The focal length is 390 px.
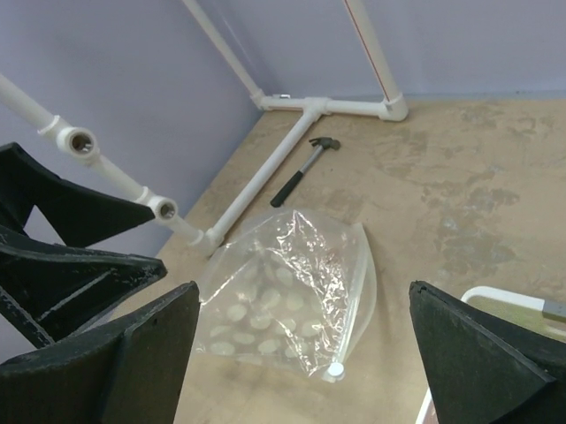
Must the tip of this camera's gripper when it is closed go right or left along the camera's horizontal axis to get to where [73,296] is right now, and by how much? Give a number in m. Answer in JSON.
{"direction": "left", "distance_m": 0.144}

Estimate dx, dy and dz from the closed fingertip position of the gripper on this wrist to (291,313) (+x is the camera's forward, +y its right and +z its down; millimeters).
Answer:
(387, 4, 113)

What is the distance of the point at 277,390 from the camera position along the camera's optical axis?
479 millimetres

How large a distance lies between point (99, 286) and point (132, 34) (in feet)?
2.001

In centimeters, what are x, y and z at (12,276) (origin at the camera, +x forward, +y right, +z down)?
(23.7, -16.0, 3.9)

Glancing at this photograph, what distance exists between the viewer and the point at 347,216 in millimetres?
593

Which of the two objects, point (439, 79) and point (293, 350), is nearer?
point (293, 350)

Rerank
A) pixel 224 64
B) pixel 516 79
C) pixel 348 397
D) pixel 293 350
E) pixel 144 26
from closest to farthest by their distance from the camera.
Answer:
pixel 348 397 < pixel 293 350 < pixel 516 79 < pixel 144 26 < pixel 224 64

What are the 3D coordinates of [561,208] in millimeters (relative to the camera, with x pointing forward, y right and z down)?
(427, 327, -5)

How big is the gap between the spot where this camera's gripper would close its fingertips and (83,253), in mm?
174

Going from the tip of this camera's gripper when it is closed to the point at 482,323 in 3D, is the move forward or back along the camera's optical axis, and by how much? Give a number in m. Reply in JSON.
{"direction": "back", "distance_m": 0.059}

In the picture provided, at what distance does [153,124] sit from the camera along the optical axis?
30.47 inches

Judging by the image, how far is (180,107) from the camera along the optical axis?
806 mm

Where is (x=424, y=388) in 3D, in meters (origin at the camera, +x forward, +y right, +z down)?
(0.392, 0.149, 0.187)

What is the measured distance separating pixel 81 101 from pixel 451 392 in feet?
2.432

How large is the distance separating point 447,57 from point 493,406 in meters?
0.654

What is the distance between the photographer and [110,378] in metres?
0.082

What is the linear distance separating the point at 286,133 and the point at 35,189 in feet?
1.859

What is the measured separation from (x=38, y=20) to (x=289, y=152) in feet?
1.498

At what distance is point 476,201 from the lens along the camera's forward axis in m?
0.491

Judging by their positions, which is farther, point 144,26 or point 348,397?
point 144,26

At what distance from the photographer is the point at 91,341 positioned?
0.277 feet

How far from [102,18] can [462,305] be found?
30.41 inches

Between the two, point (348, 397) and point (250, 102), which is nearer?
point (348, 397)

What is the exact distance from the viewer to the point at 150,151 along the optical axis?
781 mm

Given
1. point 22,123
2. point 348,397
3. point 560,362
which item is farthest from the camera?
point 22,123

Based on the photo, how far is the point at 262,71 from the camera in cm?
92.3
